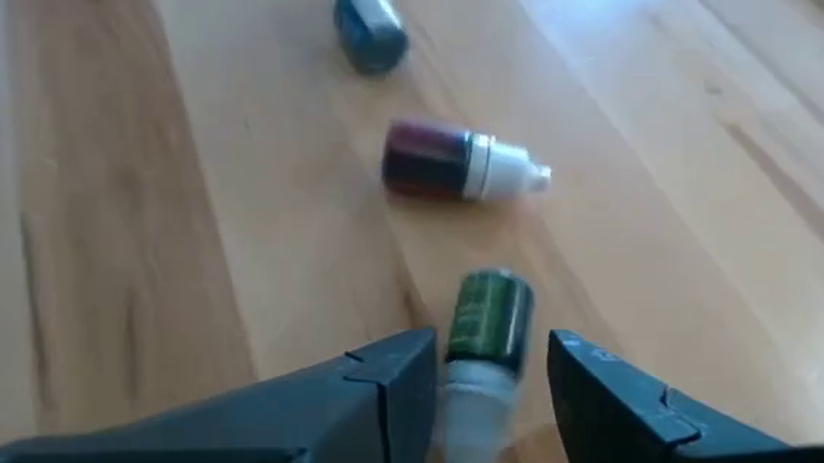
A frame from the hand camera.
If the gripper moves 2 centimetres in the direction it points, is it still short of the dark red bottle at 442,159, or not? Yes
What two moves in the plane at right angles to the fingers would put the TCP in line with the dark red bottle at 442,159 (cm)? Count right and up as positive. -1.4, 3.7
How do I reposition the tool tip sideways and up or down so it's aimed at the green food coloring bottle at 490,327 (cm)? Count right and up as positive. -0.2, 0.4
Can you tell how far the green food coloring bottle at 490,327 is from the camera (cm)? 10.9
